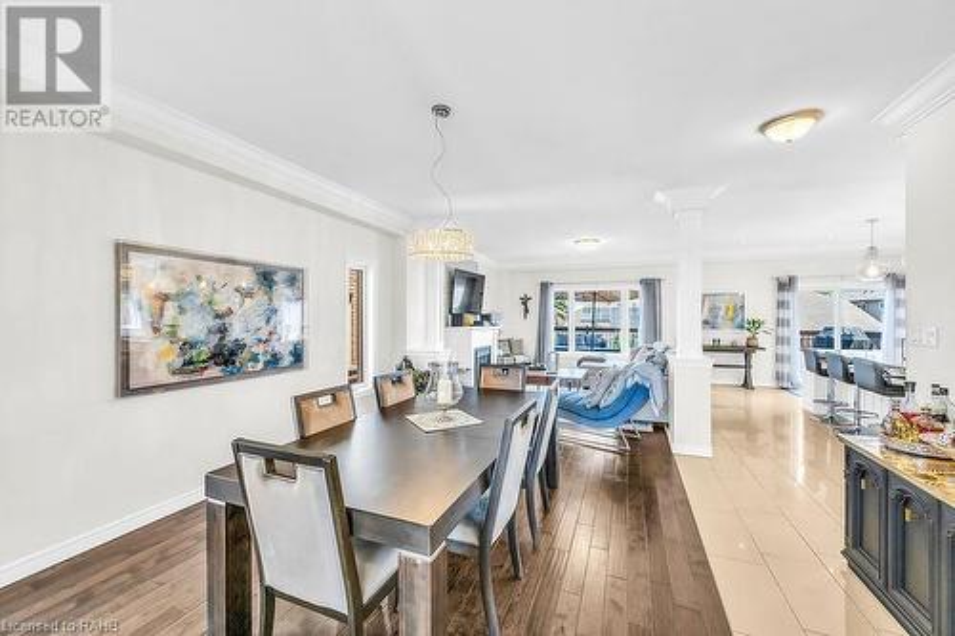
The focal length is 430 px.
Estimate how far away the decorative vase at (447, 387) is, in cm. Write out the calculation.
Edge pixels: (445, 360), (445, 409)
True size ≈ 28.7 cm
Size in pixels = 409 - 360 = 49 px
Distance = focal length × true size / size in pixels = 430 × 28.7 / 49 = 251.9 cm
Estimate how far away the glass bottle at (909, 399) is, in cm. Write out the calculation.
Edge pixels: (910, 380), (910, 413)
True size ≈ 16.0 cm
Size in pixels = 413 - 380 = 33 px
Distance = focal length × true size / size in pixels = 430 × 16.0 / 33 = 208.5 cm
